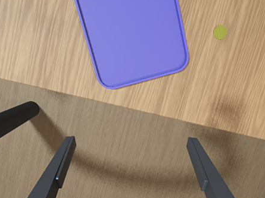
**Question:** distance from camera to the tray at <131, 30>? (in meters) Answer in JSON.
**Answer:** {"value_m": 0.333}

**Question:** distance from camera to the coin at <220, 32>? (in meters) Answer in JSON.
**Answer:** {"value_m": 0.353}

**Question:** distance from camera to pixel <109, 149>? (in meters) Answer in JSON.
**Answer:** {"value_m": 1.085}

**Question:** distance from camera to pixel <175, 100>? (in meters) Answer in JSON.
**Answer:** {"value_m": 0.368}

**Question:** distance from camera to pixel <155, 153>? (in meters) Answer in JSON.
**Answer:** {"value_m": 1.122}

**Question:** distance from camera to pixel <84, 140>? (in meters) Answer in JSON.
**Answer:** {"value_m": 1.059}

**Question:** Determine whether pixel <69, 191> is positioned farther from the camera than pixel <231, 86>. Answer in JSON.
**Answer:** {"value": true}

**Question:** Distance, the coin at <220, 32> to the tray at <131, 30>? (in meters) Answer in JSON.
**Answer:** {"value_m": 0.170}

